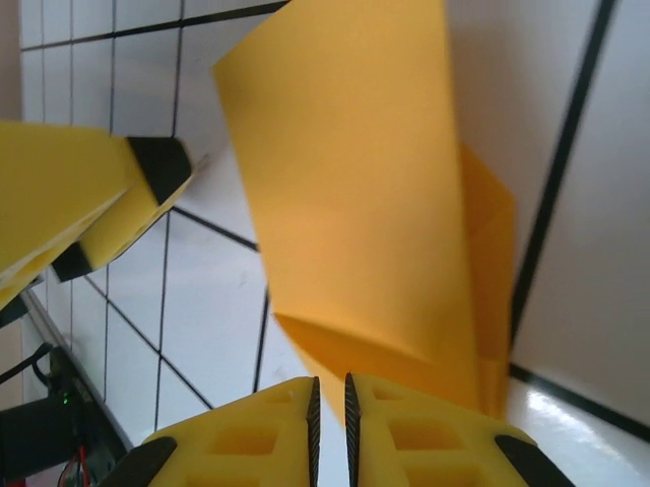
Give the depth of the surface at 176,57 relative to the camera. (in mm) Around 221 mm.
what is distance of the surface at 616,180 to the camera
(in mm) Around 89 mm.
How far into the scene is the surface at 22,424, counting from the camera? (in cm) Around 34.4 cm.
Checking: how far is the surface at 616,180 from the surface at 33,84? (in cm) Around 56.5 cm.
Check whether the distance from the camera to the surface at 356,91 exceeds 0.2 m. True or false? False.
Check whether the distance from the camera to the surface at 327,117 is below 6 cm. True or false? False.
